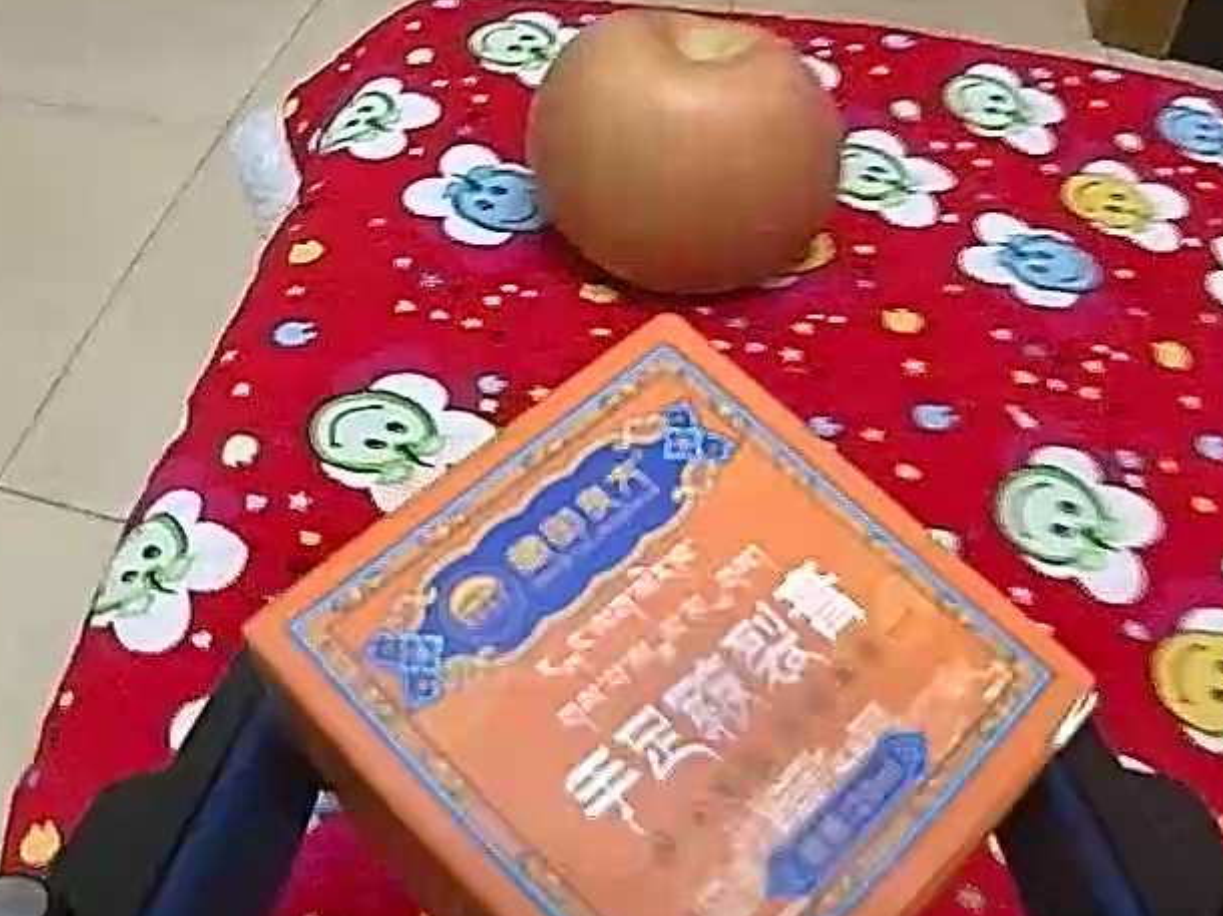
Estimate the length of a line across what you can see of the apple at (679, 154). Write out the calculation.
Actual size ≈ 7.4 cm
Edge pixels: (524, 136), (836, 173)
Apparent size = √((836 − 524)² + (173 − 136)²) = 314 px
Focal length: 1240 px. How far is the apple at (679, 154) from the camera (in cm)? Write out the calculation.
Depth = focal length × actual size ÷ apparent size = 1240 × 7.4 ÷ 314 = 29.2 cm
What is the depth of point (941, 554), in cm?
9.2
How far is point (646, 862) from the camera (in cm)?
7.6
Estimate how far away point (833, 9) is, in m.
1.508
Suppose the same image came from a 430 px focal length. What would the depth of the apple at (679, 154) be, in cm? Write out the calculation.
Depth = focal length × actual size ÷ apparent size = 430 × 7.4 ÷ 314 = 10.1 cm
